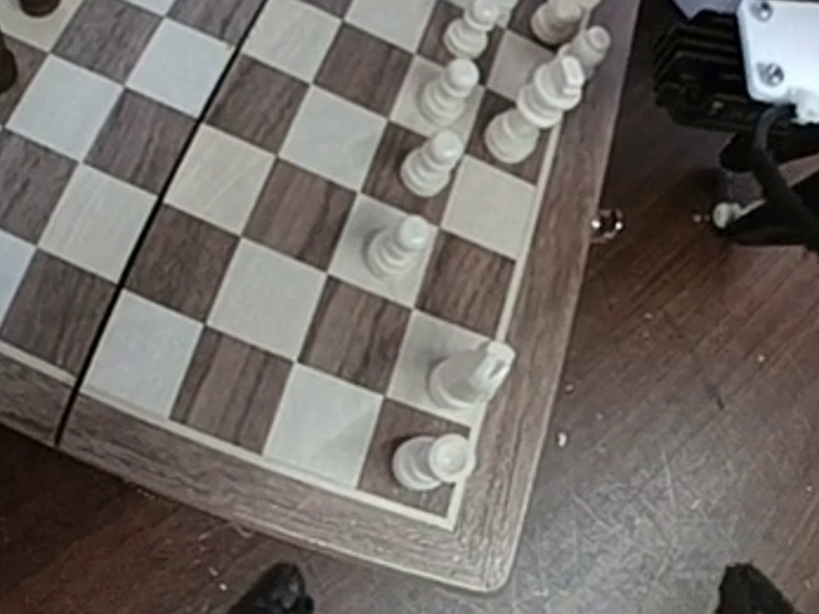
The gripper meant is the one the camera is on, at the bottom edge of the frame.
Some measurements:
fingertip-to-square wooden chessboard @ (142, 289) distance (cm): 17
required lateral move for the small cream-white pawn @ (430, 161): left
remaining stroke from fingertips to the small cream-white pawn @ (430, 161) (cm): 17
